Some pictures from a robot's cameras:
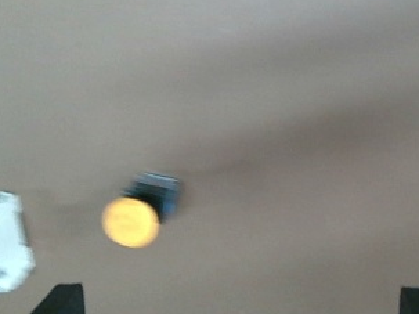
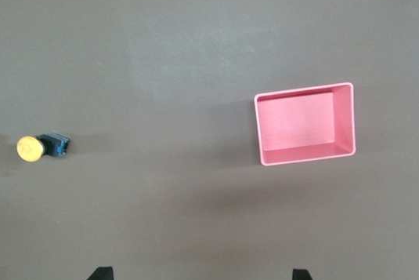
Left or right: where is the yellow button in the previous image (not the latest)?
Left
